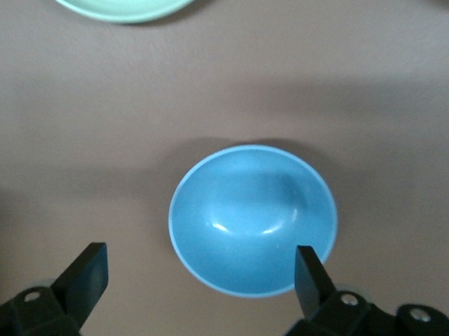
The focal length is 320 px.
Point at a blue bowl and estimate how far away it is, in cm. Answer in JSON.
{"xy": [250, 203], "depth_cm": 30.1}
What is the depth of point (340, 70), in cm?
27.8
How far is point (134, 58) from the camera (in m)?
0.28
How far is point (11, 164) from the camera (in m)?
0.31
